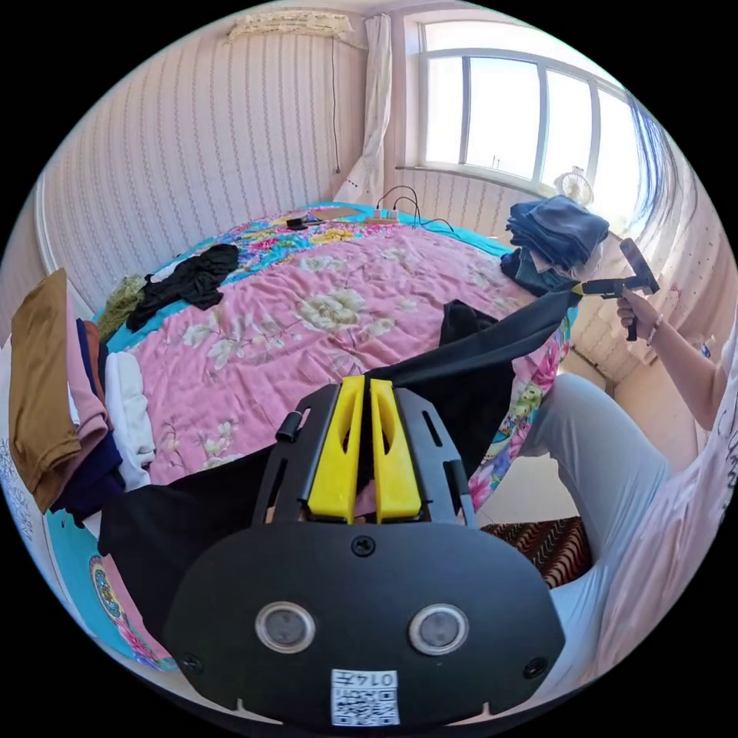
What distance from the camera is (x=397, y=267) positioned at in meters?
0.702

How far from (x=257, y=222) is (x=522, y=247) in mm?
1821

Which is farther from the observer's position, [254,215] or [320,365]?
[254,215]

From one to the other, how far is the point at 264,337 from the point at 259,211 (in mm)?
1770

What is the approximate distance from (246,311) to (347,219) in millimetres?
1058

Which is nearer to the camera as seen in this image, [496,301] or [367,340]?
[367,340]

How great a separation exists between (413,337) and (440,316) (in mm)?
110

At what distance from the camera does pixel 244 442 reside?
0.322 metres

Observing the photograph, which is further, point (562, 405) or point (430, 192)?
point (430, 192)

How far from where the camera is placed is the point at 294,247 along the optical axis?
86.8 cm

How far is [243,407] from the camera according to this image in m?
0.372

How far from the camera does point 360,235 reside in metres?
0.957

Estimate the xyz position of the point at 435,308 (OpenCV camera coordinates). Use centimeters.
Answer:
(16.4, -17.7, 54.2)

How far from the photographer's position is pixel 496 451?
34.0 cm

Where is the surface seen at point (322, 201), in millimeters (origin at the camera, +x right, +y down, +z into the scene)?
(-497, -1698, 1680)

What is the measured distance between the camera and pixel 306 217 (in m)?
1.183

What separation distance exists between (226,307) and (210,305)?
96 mm

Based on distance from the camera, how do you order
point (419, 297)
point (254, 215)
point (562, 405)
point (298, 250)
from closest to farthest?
point (562, 405) → point (419, 297) → point (298, 250) → point (254, 215)

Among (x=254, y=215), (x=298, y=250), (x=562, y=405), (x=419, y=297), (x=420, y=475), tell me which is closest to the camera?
(x=420, y=475)

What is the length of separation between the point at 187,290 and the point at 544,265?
1.315 m

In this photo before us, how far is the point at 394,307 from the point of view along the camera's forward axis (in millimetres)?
547

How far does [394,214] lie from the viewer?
1111 millimetres

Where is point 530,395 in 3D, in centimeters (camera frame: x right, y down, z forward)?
(34.6, 4.3, 40.6)
